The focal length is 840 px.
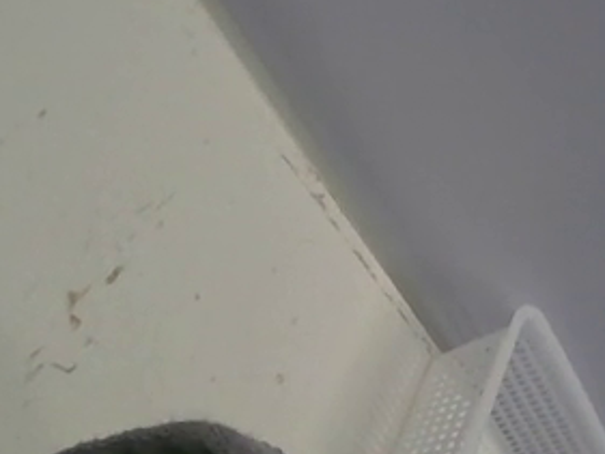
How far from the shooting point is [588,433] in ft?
2.611

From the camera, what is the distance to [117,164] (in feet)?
1.759

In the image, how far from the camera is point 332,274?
68.4 centimetres

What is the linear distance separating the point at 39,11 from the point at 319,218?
26.6 centimetres

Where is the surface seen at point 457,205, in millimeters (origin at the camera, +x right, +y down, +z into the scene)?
(128, -17, 695)

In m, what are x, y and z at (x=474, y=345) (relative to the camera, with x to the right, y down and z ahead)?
(0.152, 0.105, 0.730)

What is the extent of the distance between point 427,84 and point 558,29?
0.348ft

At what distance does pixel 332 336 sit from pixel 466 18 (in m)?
0.261

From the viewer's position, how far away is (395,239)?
2.439 feet

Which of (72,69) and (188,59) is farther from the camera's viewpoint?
(188,59)

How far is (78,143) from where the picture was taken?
51.6 centimetres

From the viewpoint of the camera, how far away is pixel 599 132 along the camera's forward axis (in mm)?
591

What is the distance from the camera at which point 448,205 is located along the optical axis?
2.290 ft

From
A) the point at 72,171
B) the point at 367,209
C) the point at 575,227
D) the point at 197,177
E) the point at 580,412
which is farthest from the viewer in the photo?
the point at 580,412

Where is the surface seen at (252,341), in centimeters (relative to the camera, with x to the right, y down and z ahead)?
(-3.5, 8.3, 60.2)

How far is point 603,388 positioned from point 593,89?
1.118ft

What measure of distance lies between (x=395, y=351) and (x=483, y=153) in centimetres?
19.6

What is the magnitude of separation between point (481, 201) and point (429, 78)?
11.7 cm

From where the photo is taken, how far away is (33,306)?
47.5 cm

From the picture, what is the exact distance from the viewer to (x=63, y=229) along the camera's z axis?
0.499m

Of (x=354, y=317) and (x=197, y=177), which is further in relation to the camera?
(x=354, y=317)

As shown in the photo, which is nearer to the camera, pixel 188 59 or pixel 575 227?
pixel 188 59

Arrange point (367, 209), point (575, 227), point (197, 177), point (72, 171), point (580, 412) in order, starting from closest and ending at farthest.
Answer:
1. point (72, 171)
2. point (197, 177)
3. point (575, 227)
4. point (367, 209)
5. point (580, 412)
